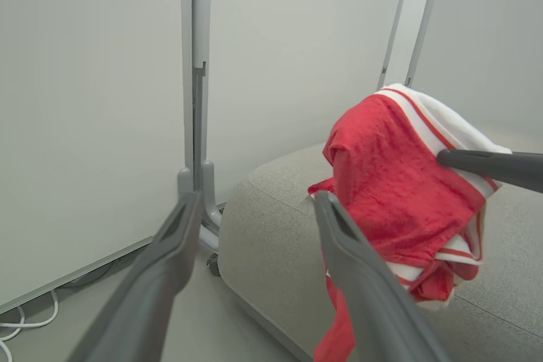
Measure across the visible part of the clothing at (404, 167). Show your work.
Physical size ≈ 12.8 cm
Edge pixels: (348, 110), (481, 244)
Size in pixels = √((481 - 348)² + (244 - 110)²) = 189 px
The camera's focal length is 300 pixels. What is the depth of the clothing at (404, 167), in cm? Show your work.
Depth = focal length × physical size / size in pixels = 300 × 12.8 / 189 = 20.3 cm
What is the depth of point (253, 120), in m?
0.921
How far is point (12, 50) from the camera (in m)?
0.435
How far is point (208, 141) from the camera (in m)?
0.816
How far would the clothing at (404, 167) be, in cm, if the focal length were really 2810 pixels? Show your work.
Depth = focal length × physical size / size in pixels = 2810 × 12.8 / 189 = 190.3 cm
